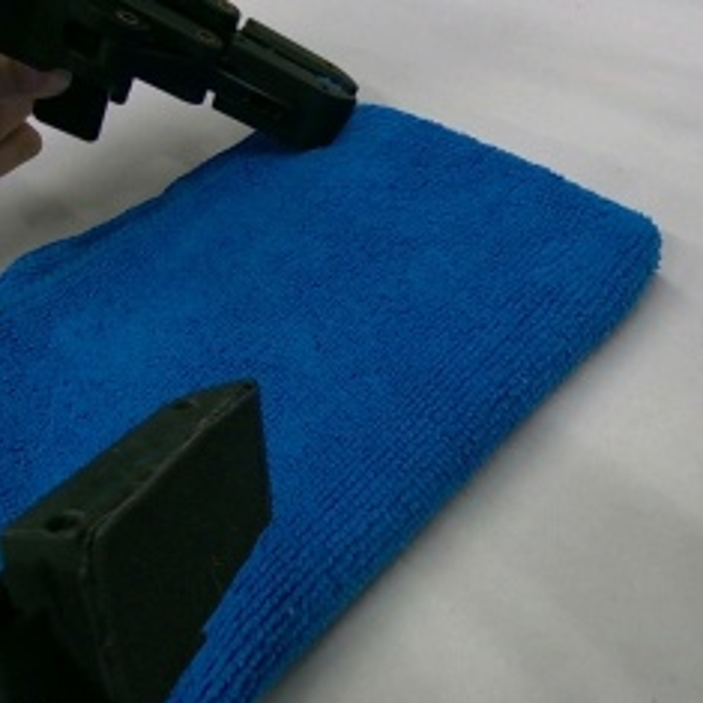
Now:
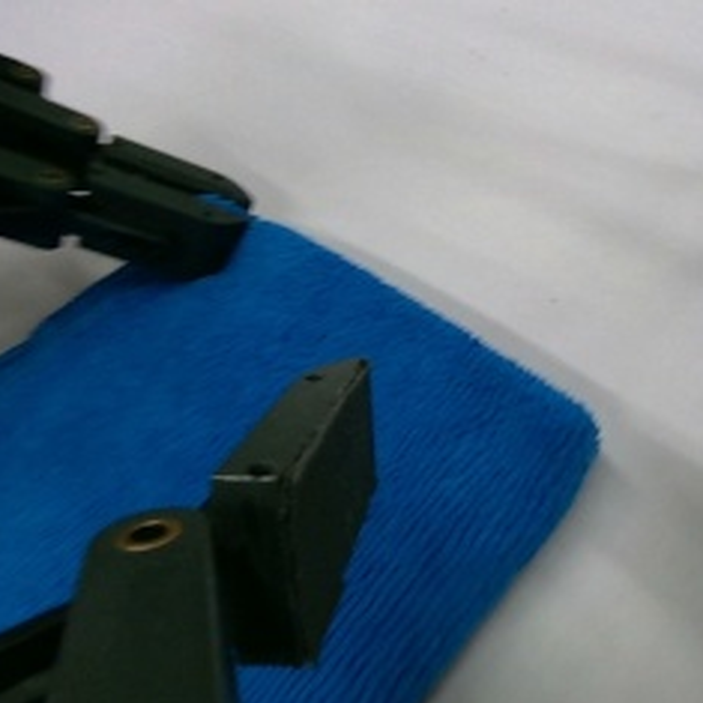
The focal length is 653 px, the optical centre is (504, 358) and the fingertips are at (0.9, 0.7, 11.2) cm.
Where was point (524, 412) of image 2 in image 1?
[600, 224]
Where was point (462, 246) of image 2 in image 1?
[539, 132]
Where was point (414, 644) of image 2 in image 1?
[510, 379]
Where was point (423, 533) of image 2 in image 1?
[516, 304]
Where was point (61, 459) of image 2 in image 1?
[199, 273]
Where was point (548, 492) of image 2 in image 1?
[620, 280]
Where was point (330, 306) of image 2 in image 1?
[432, 159]
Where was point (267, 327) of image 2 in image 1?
[375, 180]
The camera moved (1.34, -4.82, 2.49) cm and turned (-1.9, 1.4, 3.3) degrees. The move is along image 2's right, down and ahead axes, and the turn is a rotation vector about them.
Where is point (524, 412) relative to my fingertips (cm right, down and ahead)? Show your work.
In image 1: (600, 224)
Lens distortion: small
Corrected for the turn = (600, 224) rotated by (1.9, -1.4, -3.3) degrees = (576, 197)
Shift in y = 197 - 412 = -215 px
Pixels from centre = 197 - 358 = -161 px
Depth = (focal length · move down - pixels from centre · move ahead) / shift = (653 · (-4.82) - (-161) · 2.49) / (-215) = (-3147.46 - (-400.89)) / (-215) = -2746.57 / (-215) = 12.8 cm
Right of the camera = (x - centre x) · depth / focal length = (524 - 504) · 12.8 / 653 = 0.4 cm
Down from the camera = (y - centre y) · depth / focal length = (412 - 358) · 12.8 / 653 = 1.1 cm
Offset = (right, down, depth) - fingertips = (0.4, 1.1, 12.8) - (0.9, 0.7, 11.2) = (-0.5, 0.4, 1.6) cm
Between the fingers? maybe
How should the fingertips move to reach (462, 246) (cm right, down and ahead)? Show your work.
In image 1: (539, 132)
Lens distortion: small
Corrected for the turn = (539, 132) rotated by (1.9, -1.4, -3.3) degrees = (510, 106)
Shift in y = 106 - 246 = -140 px
Pixels from centre = 106 - 358 = -252 px
Depth = (focal length · move down - pixels from centre · move ahead) / shift = (653 · (-4.82) - (-252) · 2.49) / (-140) = (-3147.46 - (-627.48)) / (-140) = -2519.98 / (-140) = 18.0 cm
Right of the camera = (x - centre x) · depth / focal length = (462 - 504) · 18.0 / 653 = -1.2 cm
Down from the camera = (y - centre y) · depth / focal length = (246 - 358) · 18.0 / 653 = -3.1 cm
Offset = (right, down, depth) - fingertips = (-1.2, -3.1, 18.0) - (0.9, 0.7, 11.2) = (-2.1, -3.8, 6.8) cm
Between the fingers? no
